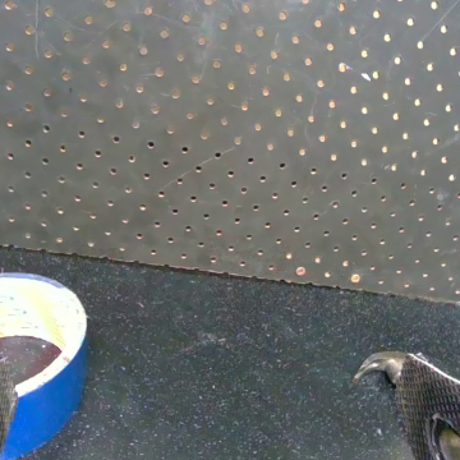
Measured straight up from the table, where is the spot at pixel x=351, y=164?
It's 11.2 centimetres up.
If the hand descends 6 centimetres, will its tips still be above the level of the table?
Yes.
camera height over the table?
The camera is at 21.5 centimetres.
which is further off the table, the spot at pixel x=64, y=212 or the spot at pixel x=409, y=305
It's the spot at pixel x=64, y=212.
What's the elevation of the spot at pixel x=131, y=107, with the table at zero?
Its height is 12.9 centimetres.
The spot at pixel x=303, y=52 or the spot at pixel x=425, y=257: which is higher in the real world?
The spot at pixel x=303, y=52 is higher.
